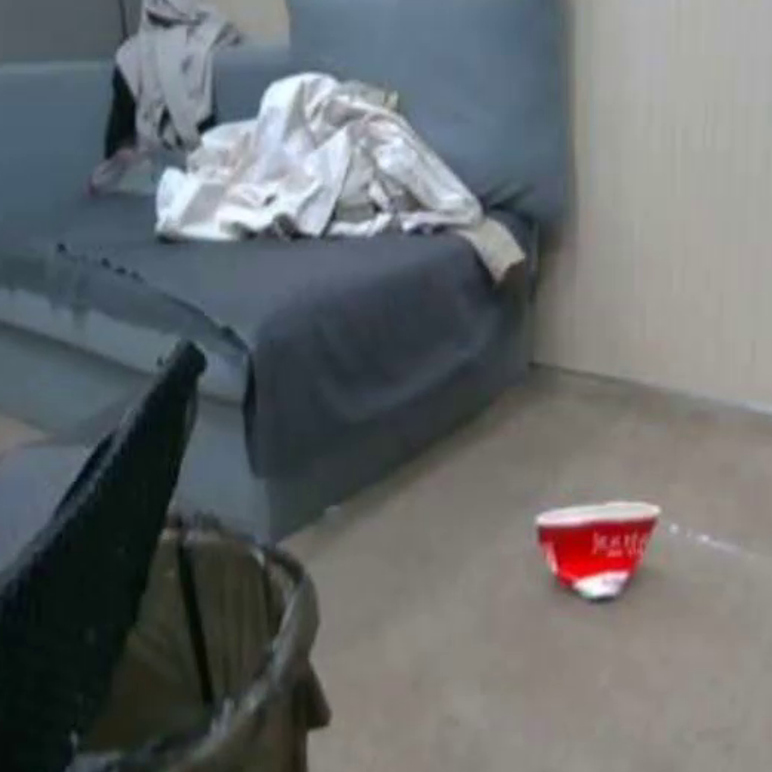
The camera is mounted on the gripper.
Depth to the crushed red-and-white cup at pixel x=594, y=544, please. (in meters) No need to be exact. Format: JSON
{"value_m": 0.90}
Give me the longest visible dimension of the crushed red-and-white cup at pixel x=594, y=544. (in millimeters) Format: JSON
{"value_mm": 130}
